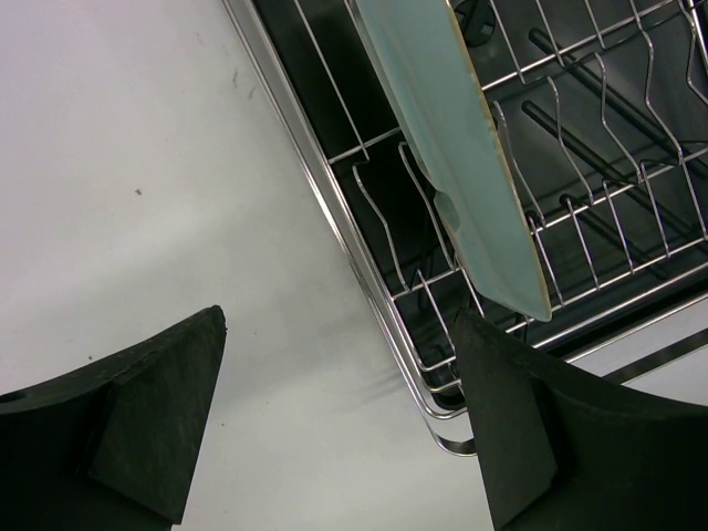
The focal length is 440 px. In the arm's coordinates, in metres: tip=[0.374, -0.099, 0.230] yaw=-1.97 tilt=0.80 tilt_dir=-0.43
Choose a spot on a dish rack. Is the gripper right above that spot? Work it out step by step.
Dish rack: pixel (595, 83)
Going straight down, the gripper lands at: (340, 268)
Gap right in the image: about 0.197 m
Gap up in the image: about 0.144 m
Image right, in the arm's axes = (cos(yaw), sin(yaw)) = (cos(-1.97), sin(-1.97)) = (-0.389, -0.921)
Image up, in the arm's axes = (-sin(yaw), cos(yaw)) = (0.921, -0.389)
Move = gap right * image right + gap up * image up = 0.197 * (-0.389, -0.921) + 0.144 * (0.921, -0.389) = (0.056, -0.237) m
Target = tip + move = (0.374, -0.099) + (0.056, -0.237) = (0.430, -0.336) m
Distance to move = sqrt(0.056^2 + (-0.237)^2) = 0.244 m
Lined up (within 0.02 m)? 0.244 >= 0.02, so no
